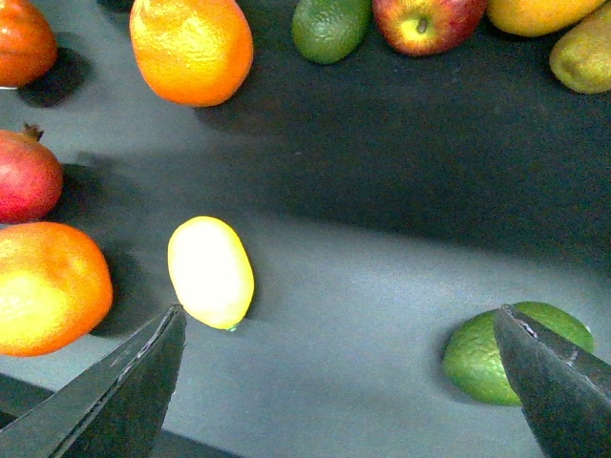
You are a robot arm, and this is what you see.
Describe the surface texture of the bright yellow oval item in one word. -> Smooth
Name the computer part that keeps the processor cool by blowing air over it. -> A cooling fan
how far is it the spot at pixel [291, 413] to the small bright yellow lemon @ [211, 272] -> Approx. 11 centimeters
How far back from the lens is the spot at pixel [432, 37]? -> Approx. 27 centimeters
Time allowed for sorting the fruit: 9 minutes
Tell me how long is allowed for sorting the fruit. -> The time allowed is 9 minutes.
Guess how far the pomegranate @ [29, 176] is from the lens. -> Approx. 30 centimeters
Distance between the pomegranate @ [29, 176] and the green fruit @ [487, 358] please -> Approx. 35 centimeters
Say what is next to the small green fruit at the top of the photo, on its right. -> A round red fruit is next to it on the right.
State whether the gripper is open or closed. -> The gripper is open.
